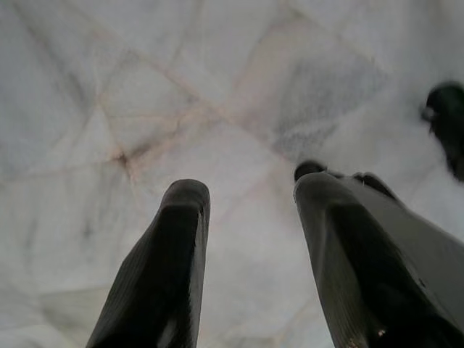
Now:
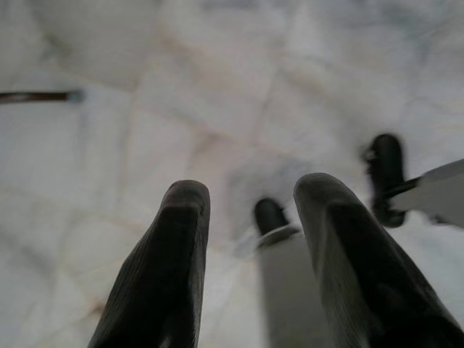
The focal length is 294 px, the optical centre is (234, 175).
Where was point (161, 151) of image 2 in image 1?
[238, 12]
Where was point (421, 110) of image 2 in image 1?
out of view
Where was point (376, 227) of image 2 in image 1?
on the gripper
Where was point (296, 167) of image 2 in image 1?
[371, 77]
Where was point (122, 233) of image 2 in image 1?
[170, 87]
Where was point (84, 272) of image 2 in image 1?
[119, 116]
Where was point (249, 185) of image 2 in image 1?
[315, 79]
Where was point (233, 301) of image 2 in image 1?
[253, 193]
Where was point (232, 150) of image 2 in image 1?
[312, 36]
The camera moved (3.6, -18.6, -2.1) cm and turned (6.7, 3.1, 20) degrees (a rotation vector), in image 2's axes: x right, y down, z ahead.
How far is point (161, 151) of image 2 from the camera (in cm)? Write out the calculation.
Same point in image 1: (238, 12)
Lens distortion: small
Corrected for the turn = (238, 12) rotated by (-6.7, -3.1, -20) degrees = (175, 64)
Parallax in y = 64 - 151 = -87 px
Pixels from centre = 64 - 175 = -111 px
Depth = (focal length × move down - pixels from centre × move ahead) / parallax = (294 × (-18.6) - (-111) × (-2.1)) / (-87) = (-5468.4 - 233.1) / (-87) = -5701.5 / (-87) = 65.5 cm
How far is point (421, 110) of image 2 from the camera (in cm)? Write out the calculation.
Same point in image 1: out of view, so can't triangulate
Estimated depth ≈ 60.7 cm
